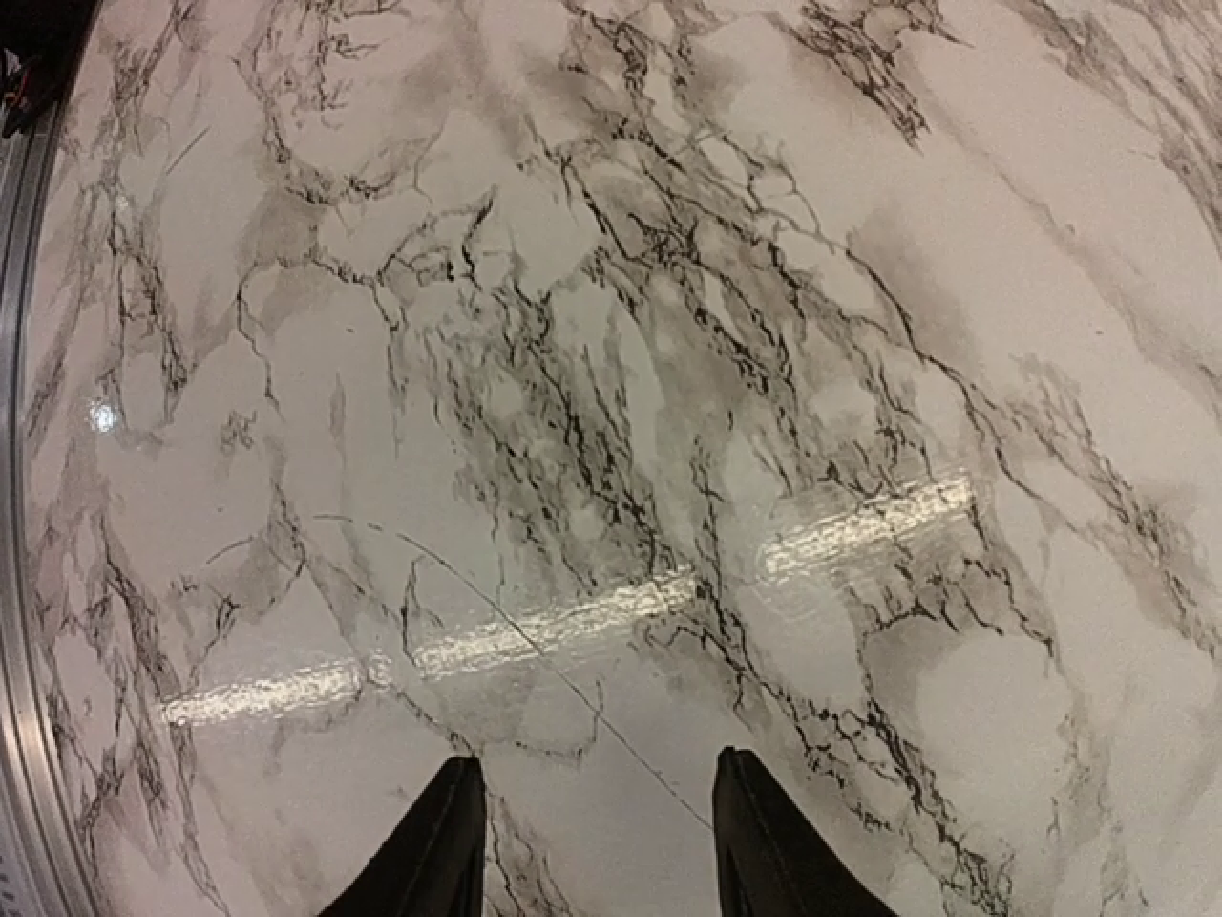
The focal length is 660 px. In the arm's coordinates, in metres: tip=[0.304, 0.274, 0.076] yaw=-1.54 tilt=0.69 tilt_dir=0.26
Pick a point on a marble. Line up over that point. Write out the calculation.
Marble: pixel (579, 392)
Going straight down, the gripper lands at: (648, 714)
Offset right in the picture ≈ -0.016 m
Offset up in the picture ≈ 0.085 m
Picture right, in the arm's axes = (cos(yaw), sin(yaw)) = (cos(-1.54), sin(-1.54)) = (0.031, -1.000)
Picture up, in the arm's axes = (-sin(yaw), cos(yaw)) = (1.000, 0.031)
Move = offset right * picture right + offset up * picture up = -0.016 * (0.031, -1.000) + 0.085 * (1.000, 0.031) = (0.085, 0.019) m
New position = tip + move = (0.304, 0.274) + (0.085, 0.019) = (0.389, 0.293) m
Distance to move = sqrt(0.085^2 + 0.019^2) = 0.087 m
Already lined up (within 0.02 m)? 0.087 >= 0.02, so no
